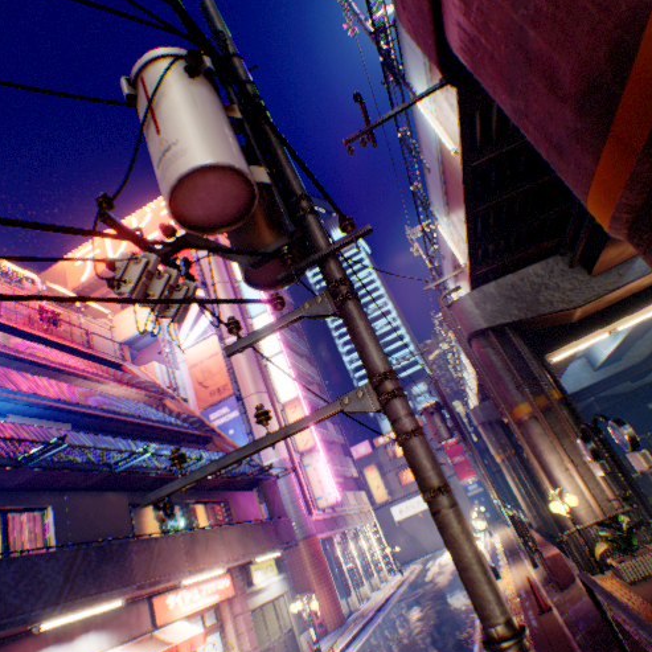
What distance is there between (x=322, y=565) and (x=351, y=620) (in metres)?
2.96

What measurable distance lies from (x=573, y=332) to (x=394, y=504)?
35747 millimetres

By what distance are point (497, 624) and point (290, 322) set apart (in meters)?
2.65

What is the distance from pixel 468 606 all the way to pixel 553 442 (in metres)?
7.22

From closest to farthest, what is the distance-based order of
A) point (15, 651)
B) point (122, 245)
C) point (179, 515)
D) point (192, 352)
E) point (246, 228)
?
1. point (246, 228)
2. point (15, 651)
3. point (179, 515)
4. point (192, 352)
5. point (122, 245)

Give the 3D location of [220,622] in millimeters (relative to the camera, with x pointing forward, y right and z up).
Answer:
(14238, -3671, -10321)

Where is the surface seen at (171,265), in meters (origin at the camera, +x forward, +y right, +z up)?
(4.90, -1.75, 0.68)

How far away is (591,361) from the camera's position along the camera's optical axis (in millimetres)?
31599

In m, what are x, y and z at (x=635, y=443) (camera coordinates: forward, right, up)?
(6.62, 5.00, -1.91)

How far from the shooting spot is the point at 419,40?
19.0 feet

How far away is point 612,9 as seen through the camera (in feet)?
8.78

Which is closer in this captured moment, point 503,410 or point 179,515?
point 503,410

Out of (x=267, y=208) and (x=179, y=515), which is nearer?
(x=267, y=208)

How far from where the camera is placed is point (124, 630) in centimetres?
1047

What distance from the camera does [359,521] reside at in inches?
1238

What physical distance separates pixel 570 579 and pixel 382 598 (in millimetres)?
15860

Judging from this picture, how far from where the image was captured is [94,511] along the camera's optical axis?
11.8 m

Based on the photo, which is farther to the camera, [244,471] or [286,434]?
[244,471]

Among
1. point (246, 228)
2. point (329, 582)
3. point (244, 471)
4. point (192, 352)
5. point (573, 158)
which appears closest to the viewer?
point (573, 158)

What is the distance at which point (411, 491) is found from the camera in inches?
1760

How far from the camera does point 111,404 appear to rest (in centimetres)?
1632

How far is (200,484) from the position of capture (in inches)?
631

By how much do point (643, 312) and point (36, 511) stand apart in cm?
1972
